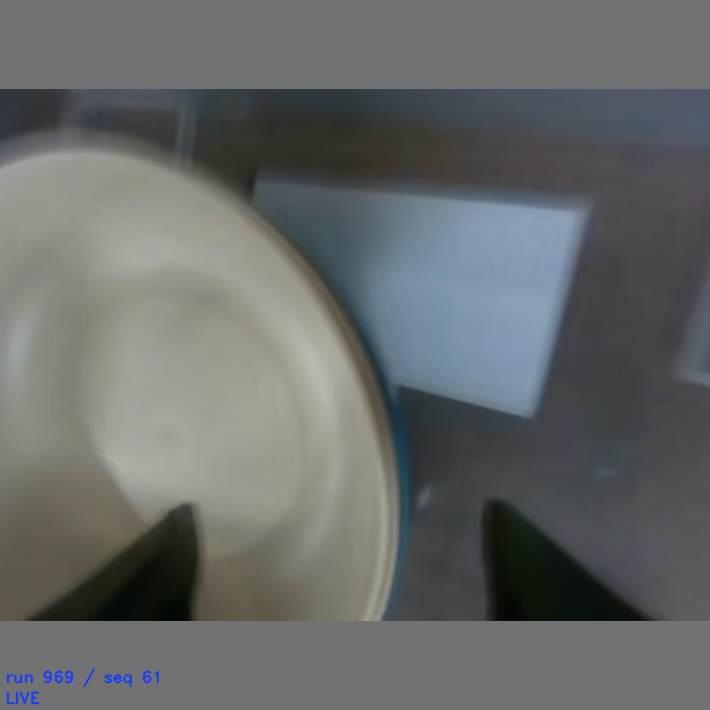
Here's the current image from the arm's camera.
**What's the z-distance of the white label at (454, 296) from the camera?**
Around 177 millimeters.

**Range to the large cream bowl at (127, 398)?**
Around 214 millimeters.

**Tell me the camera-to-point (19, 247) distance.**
Around 179 millimeters.

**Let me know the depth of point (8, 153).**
Around 246 millimeters.

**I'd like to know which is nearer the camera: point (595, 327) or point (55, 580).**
Point (595, 327).

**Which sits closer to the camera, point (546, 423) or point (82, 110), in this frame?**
Point (546, 423).

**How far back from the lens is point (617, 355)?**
Around 162 millimeters.

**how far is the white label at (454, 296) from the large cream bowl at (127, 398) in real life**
Around 151 millimeters.

